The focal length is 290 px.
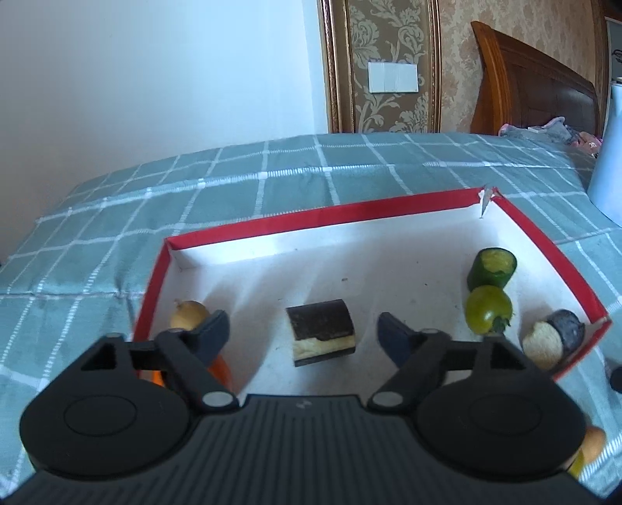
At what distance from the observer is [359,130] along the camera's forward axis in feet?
2.461

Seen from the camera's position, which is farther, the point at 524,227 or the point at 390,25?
the point at 390,25

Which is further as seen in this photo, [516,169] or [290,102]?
[290,102]

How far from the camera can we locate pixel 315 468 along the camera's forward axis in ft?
0.132

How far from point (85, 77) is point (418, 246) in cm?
82.7

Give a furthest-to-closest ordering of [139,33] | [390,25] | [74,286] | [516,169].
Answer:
[390,25]
[139,33]
[516,169]
[74,286]

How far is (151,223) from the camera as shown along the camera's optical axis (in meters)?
0.319

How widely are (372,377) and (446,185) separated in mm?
282

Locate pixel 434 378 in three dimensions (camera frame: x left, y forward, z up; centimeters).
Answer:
(-3.8, 7.1, -3.8)

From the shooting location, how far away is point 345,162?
407mm

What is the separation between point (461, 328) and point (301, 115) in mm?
734

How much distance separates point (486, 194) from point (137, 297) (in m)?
0.346

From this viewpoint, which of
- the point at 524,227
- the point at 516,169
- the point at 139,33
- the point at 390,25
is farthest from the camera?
the point at 390,25

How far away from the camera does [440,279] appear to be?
206mm

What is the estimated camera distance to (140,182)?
1.441ft

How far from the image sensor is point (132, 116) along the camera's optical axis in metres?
0.603

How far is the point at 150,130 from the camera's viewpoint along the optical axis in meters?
0.642

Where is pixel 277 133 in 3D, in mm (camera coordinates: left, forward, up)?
(71, 768, 313)

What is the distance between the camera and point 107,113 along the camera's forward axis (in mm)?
569

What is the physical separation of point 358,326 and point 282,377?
0.059 meters

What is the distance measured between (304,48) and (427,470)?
0.841 m

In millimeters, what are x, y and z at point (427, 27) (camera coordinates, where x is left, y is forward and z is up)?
(-374, 626, 652)

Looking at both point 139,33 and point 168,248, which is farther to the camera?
point 139,33
